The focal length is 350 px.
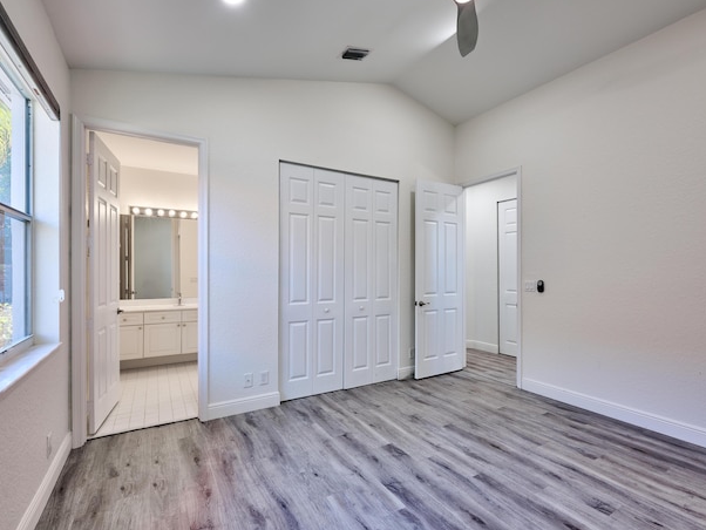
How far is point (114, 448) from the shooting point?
8.03ft

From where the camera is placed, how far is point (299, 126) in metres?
3.37

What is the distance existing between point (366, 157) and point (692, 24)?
8.80 feet

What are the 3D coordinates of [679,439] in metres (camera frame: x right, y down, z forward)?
(2.39, 1.28, 2.54)

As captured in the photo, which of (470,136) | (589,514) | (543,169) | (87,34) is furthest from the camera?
(470,136)

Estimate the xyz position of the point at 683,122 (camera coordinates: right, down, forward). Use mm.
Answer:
(2426, -1046, 2569)

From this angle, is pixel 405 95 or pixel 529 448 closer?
pixel 529 448

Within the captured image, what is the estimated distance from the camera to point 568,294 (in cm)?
326

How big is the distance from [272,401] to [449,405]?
1.62 meters

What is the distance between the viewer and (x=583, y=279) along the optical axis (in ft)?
10.3

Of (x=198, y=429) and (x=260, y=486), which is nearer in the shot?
(x=260, y=486)

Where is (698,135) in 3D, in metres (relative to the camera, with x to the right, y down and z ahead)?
(2.47, -0.93, 2.50)

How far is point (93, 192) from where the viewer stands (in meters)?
2.63

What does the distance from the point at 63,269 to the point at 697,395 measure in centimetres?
443

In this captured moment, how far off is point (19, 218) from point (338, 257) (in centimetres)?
235

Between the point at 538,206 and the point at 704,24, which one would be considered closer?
the point at 704,24

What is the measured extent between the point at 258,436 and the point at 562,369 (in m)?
2.78

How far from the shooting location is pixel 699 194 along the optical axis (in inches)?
98.2

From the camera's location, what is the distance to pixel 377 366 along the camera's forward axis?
12.6 ft

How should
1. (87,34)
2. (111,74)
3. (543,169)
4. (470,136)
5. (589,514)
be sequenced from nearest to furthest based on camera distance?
(589,514) → (87,34) → (111,74) → (543,169) → (470,136)

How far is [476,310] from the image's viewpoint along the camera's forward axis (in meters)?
5.48

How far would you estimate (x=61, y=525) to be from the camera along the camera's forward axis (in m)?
1.71

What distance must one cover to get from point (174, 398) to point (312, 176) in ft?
8.34
